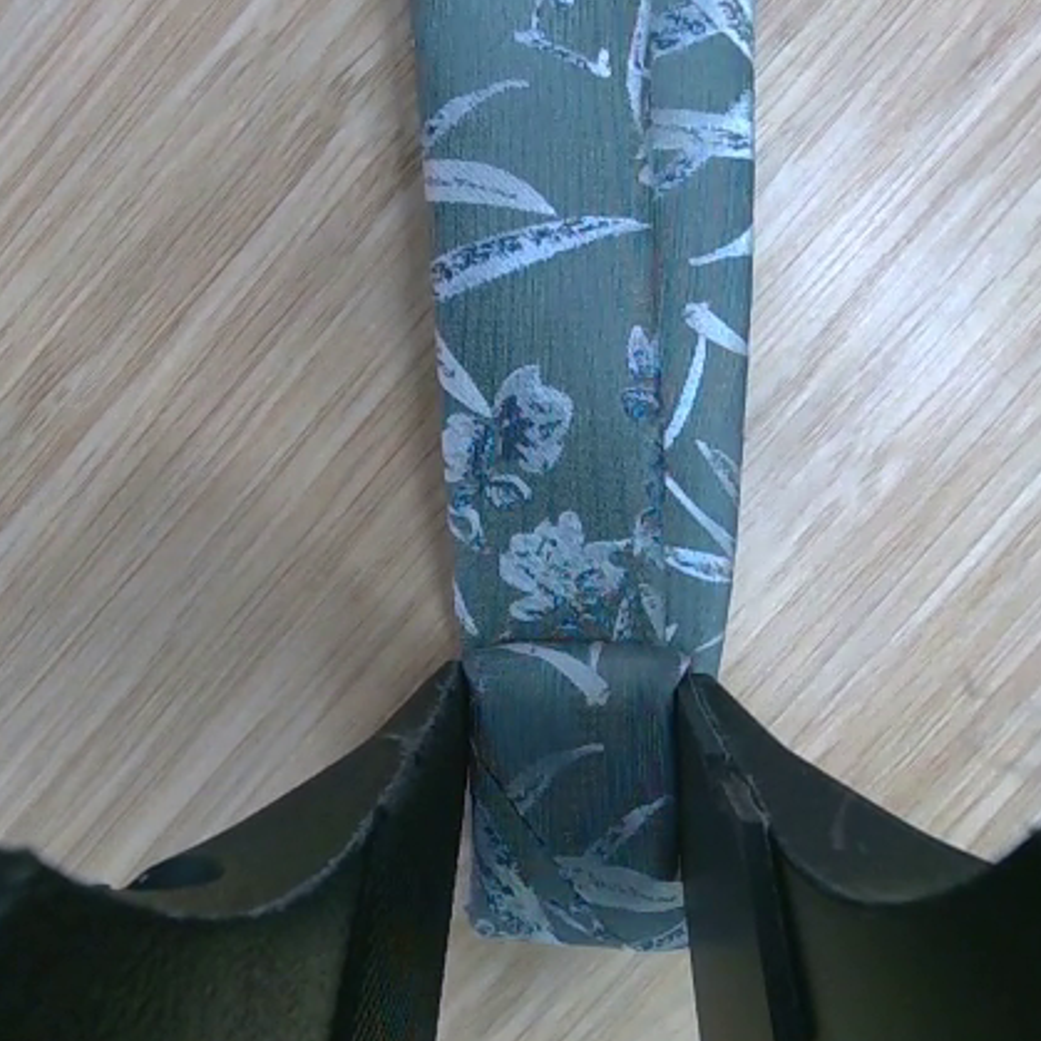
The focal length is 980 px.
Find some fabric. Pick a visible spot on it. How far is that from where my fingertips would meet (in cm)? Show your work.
Where the fingertips would meet: at (574, 681), depth ~ 14.9 cm
Fabric: at (585, 85), depth ~ 12.8 cm
Ahead = object depth - fingertip depth = 12.8 - 14.9 = -2.1 cm
Right of the fingertips ~ 0.2 cm
Down from the fingertips ~ -8.1 cm
Distance = sqrt(ahead**2 + right**2 + down**2) = sqrt((-2.1)**2 + 0.2**2 + (-8.1)**2) = 8.4 cm
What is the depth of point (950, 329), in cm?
15.2
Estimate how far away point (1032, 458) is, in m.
0.158
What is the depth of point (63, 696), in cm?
14.4
